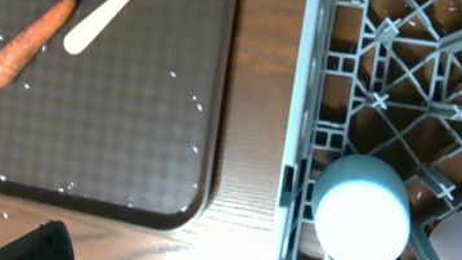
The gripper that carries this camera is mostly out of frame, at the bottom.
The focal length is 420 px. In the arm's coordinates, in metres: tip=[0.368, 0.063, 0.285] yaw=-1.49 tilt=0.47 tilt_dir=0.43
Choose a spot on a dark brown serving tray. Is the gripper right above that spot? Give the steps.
Dark brown serving tray: pixel (115, 93)
Going straight down, the gripper lands at: (321, 146)
Error right in the image ≈ -0.206 m
Error up in the image ≈ 0.048 m
Image right, in the arm's axes = (cos(yaw), sin(yaw)) = (cos(-1.49), sin(-1.49)) = (0.081, -0.997)
Image up, in the arm's axes = (-sin(yaw), cos(yaw)) = (0.997, 0.081)
Move = error right · image right + error up · image up = -0.206 · (0.081, -0.997) + 0.048 · (0.997, 0.081) = (0.031, 0.209) m
New position = tip + move = (0.368, 0.063) + (0.031, 0.209) = (0.399, 0.272) m
Distance to move = √(0.031² + 0.209²) = 0.211 m
Lined up (within 0.02 m)? 0.211 ≥ 0.02, so no
